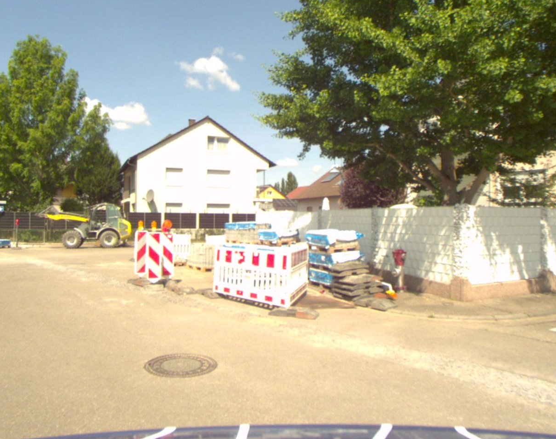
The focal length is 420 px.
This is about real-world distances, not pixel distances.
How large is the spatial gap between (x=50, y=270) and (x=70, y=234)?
9545mm

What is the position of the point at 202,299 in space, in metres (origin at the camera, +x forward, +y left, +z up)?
(8.67, 1.60, -1.66)

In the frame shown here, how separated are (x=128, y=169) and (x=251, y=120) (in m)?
30.8

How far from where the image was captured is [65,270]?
12938 millimetres

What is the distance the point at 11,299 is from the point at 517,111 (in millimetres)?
10333

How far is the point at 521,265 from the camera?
32.0ft

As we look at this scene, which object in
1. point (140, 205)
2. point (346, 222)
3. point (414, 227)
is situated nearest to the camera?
point (414, 227)

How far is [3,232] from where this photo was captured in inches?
1041

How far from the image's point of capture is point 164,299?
884cm

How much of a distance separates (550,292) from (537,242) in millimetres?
1174

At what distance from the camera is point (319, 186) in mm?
48767

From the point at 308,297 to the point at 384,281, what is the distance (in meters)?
2.03

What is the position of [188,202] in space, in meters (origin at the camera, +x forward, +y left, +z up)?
(32.93, 7.26, 1.33)

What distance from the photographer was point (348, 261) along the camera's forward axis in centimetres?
994

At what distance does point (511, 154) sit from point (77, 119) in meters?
27.2

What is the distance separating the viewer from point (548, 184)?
13957 millimetres

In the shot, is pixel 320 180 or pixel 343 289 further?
pixel 320 180

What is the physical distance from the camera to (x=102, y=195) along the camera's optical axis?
136 feet

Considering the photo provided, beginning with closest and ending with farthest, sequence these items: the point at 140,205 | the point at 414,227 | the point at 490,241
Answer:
the point at 490,241, the point at 414,227, the point at 140,205

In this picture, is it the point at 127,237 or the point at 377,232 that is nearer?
the point at 377,232

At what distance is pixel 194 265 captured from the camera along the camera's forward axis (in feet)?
44.1

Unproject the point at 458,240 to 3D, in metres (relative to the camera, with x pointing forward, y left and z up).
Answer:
(8.84, -3.60, -0.41)

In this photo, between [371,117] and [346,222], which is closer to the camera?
[371,117]
